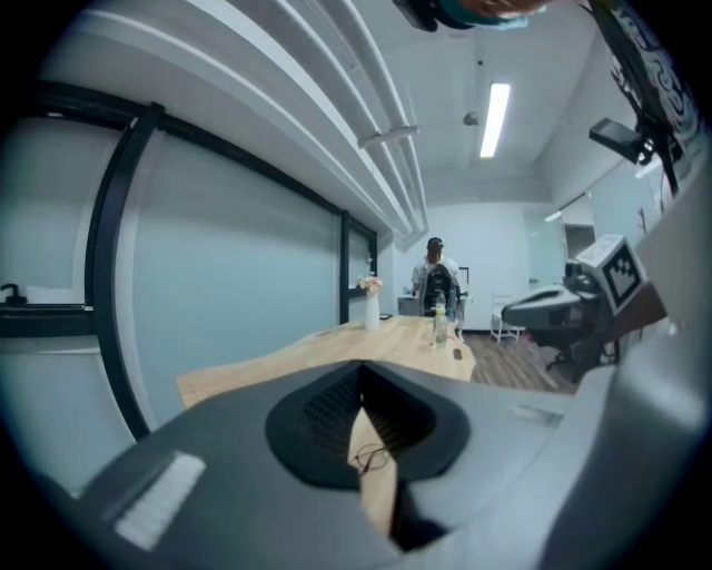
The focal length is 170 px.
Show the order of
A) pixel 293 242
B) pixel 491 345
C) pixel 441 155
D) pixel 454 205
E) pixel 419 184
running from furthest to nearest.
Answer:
pixel 454 205 > pixel 441 155 > pixel 491 345 > pixel 419 184 > pixel 293 242

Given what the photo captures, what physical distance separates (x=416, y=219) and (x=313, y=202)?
6.688ft

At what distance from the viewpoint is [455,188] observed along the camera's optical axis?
3150mm

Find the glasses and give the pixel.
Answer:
[372, 459]

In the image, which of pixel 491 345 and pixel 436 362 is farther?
pixel 491 345

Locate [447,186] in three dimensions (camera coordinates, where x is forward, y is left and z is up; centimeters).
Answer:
(322.3, -200.4, 212.1)

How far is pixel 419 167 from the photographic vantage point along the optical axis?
3132mm

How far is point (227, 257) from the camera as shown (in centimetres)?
79.3

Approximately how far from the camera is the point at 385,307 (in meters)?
2.586

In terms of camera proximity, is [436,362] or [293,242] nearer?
[436,362]

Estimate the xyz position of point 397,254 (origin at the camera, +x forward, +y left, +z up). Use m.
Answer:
(2.904, -0.694, 0.467)

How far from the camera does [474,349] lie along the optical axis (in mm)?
2251

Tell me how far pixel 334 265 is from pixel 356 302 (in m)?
0.680

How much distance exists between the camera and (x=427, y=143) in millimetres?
2381

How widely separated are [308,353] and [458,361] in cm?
60.2

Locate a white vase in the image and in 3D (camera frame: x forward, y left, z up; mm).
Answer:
(372, 300), at (1033, -85, -120)

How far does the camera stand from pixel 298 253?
4.269 feet

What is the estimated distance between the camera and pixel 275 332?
42.73 inches

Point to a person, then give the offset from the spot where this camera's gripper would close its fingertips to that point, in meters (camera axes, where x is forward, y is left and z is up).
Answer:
(434,272), offset (1.602, -0.808, 0.145)

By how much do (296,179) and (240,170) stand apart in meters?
0.436
